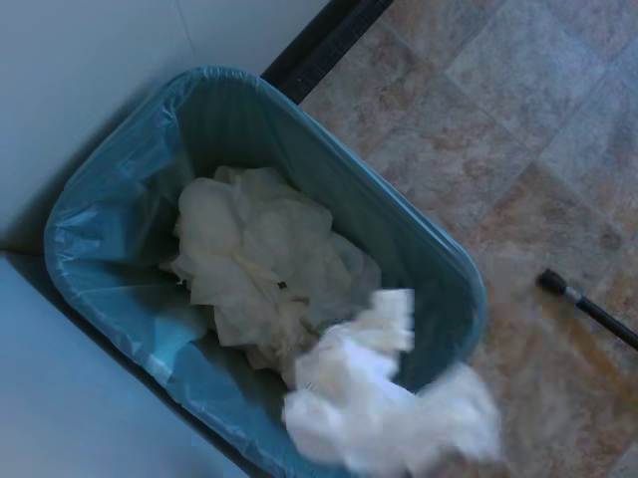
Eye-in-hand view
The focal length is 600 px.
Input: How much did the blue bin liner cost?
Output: The photo can't tell me that.
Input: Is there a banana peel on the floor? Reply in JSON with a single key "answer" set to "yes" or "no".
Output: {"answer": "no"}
Input: Does the dark rod near x=588, y=307 fall at a range of less than 200 cm from the camera? Return a boolean.
Output: True
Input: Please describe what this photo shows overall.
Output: The view looks down into a bin fitted with a blue plastic liner and holding crumpled pale paper, with a blurry white piece of similar material near its edge. The bin stands against pale surfaces on a floor with a mottled brown and grey tile pattern. A thin dark rod lies on the floor at the right.
